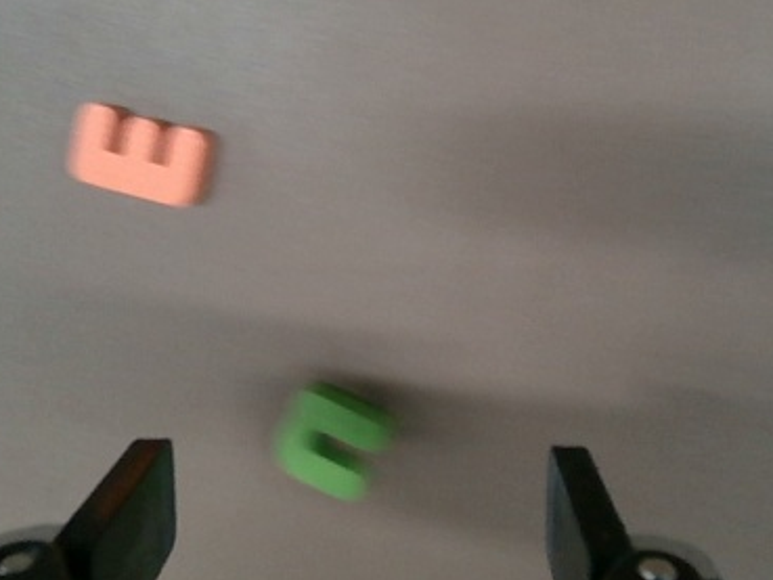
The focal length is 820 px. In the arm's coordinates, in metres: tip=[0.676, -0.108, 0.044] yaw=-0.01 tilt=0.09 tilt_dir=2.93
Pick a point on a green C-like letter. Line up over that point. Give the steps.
Green C-like letter: pixel (329, 438)
Spot straight below the gripper: (383, 428)
Gap right in the picture ≈ -0.015 m
Gap up in the picture ≈ -0.005 m
Picture right, in the arm's axes = (cos(yaw), sin(yaw)) = (cos(-0.01), sin(-0.01)) = (1.000, -0.010)
Picture up, in the arm's axes = (-sin(yaw), cos(yaw)) = (0.010, 1.000)
Move = gap right × picture right + gap up × picture up = -0.015 × (1.000, -0.010) + (-0.005) × (0.010, 1.000) = (-0.015, -0.005) m
New position = tip + move = (0.676, -0.108) + (-0.015, -0.005) = (0.661, -0.113) m
Distance to move = √((-0.015)² + (-0.005)²) = 0.016 m
Lined up to begin with (within 0.02 m)? 0.016 < 0.02, so yes
